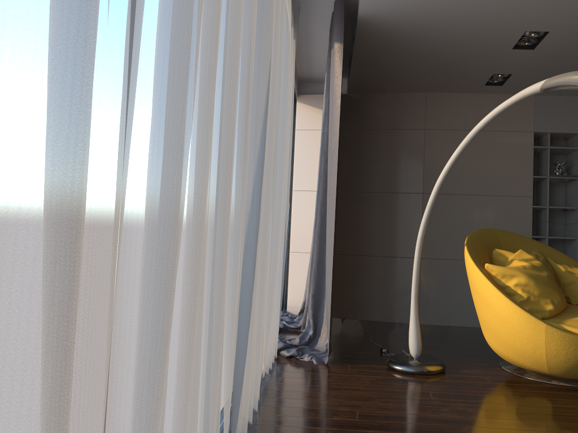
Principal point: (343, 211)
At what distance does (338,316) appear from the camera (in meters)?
5.44

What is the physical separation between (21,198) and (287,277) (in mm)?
5278

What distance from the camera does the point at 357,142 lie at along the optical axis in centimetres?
552

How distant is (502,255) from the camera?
3.66 m

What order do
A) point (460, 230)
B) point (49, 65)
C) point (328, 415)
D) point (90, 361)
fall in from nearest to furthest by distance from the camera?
point (49, 65)
point (90, 361)
point (328, 415)
point (460, 230)

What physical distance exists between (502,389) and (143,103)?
281cm

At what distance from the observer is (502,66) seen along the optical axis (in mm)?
4522

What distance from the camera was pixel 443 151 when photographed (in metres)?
5.34

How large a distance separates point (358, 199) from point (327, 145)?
1.65m

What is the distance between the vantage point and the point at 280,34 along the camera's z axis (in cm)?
271

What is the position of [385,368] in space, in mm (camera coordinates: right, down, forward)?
(282, 1068, 3377)

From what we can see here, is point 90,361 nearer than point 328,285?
Yes

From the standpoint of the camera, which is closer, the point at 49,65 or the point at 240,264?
the point at 49,65

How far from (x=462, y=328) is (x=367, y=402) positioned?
2.70 metres

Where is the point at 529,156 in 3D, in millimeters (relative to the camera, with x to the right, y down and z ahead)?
(1980, -588, 5296)

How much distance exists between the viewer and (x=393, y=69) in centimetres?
473

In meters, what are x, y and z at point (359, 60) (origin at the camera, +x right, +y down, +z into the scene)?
(0.15, -1.38, 4.53)

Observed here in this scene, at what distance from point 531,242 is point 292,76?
2367mm

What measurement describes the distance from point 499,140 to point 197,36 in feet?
16.0

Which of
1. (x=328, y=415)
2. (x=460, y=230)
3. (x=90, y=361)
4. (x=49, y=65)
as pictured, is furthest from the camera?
(x=460, y=230)

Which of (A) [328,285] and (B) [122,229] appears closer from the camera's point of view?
(B) [122,229]

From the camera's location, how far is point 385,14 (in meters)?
3.58

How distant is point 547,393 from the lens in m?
2.94
